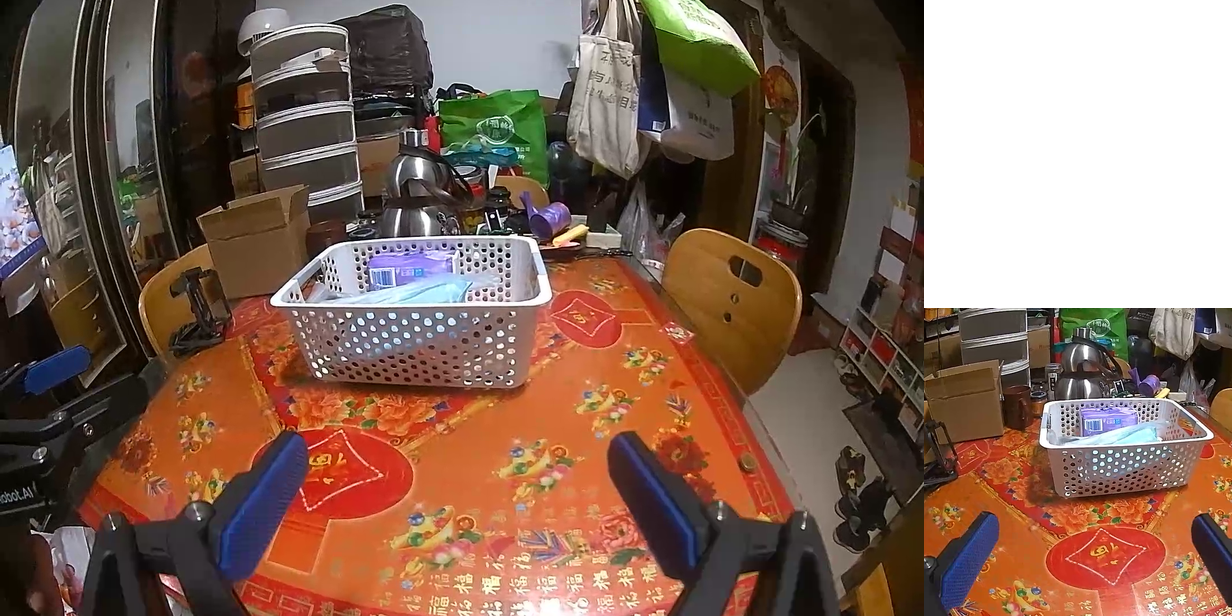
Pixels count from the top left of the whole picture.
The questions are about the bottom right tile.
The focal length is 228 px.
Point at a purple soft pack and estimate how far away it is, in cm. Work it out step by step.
Position in the image: (1107, 422)
Edges: (1082, 423), (1138, 414)
Span in pixels = √((1138 - 1082)² + (423 - 414)²) = 57 px
Real span ≈ 12.0 cm
Depth = focal length × real span / span in pixels = 228 × 12.0 / 57 = 48.0 cm
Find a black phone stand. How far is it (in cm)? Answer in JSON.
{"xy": [936, 479], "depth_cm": 40.3}
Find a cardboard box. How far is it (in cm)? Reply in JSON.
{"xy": [966, 400], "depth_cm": 51.8}
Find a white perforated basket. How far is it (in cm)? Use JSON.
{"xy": [1123, 469], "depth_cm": 36.8}
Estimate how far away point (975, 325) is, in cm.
54.6
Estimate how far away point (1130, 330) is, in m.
1.266
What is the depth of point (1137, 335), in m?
1.269
